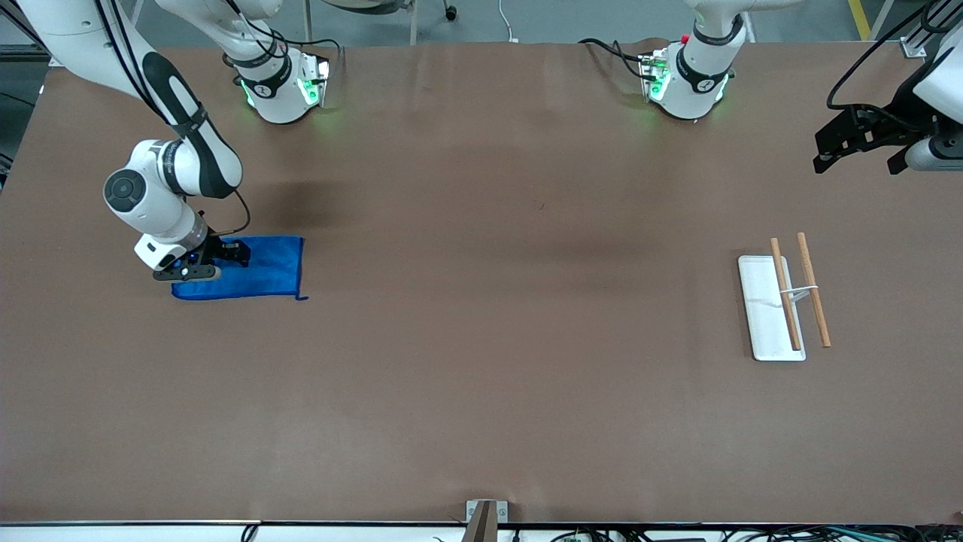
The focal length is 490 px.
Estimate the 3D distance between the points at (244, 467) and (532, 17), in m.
2.380
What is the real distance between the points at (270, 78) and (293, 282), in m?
0.489
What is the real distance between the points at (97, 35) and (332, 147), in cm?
61.5
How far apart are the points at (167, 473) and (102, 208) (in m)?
0.686
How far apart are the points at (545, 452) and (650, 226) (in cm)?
57.5
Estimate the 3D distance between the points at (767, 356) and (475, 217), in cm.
71.8
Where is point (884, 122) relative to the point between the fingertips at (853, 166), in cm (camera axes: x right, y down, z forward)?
-4.1, -2.7, -9.8
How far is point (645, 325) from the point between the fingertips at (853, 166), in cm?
54.2
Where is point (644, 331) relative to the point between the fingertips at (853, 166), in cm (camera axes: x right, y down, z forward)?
-11.1, 26.6, 46.4
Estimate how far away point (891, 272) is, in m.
1.126
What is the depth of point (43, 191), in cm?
124.7
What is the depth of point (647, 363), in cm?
106.3
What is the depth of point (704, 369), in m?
1.056
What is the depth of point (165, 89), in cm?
75.6
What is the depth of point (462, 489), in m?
0.978
